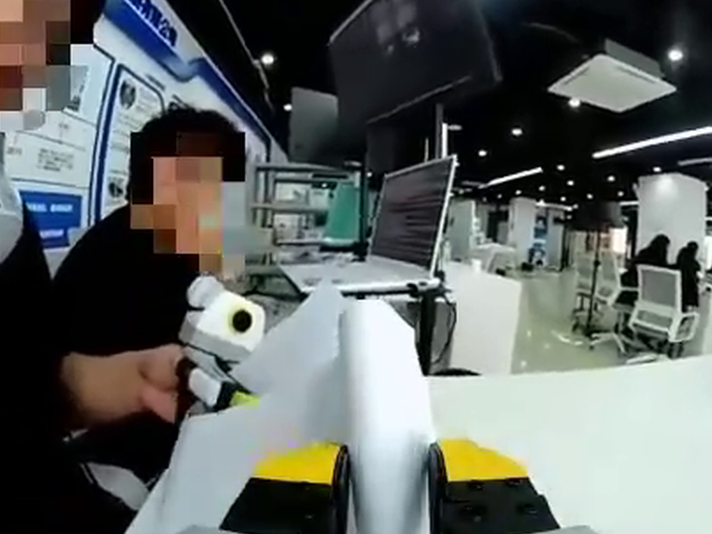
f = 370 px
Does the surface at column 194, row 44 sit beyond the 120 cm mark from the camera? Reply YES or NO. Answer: YES
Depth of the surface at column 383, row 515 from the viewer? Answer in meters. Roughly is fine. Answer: Looks like 0.10 m.
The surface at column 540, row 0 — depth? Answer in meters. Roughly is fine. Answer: The depth is 1.99 m.
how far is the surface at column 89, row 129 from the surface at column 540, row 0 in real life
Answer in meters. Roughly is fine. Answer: 3.05 m or so.
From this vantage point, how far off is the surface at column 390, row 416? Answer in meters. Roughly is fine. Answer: Approximately 0.11 m.
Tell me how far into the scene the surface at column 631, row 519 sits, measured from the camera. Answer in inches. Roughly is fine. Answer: Approximately 8 in.
